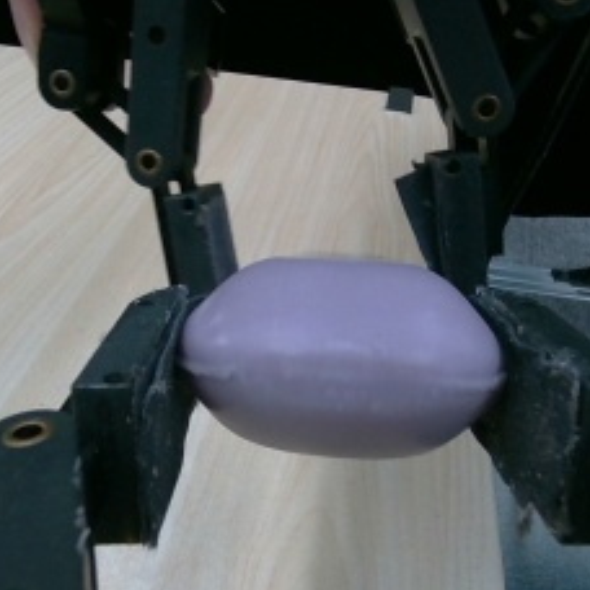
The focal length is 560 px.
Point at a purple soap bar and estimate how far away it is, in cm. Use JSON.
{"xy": [340, 355], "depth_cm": 7.6}
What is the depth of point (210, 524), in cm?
19.1
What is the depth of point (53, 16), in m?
0.119
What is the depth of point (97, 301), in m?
0.270
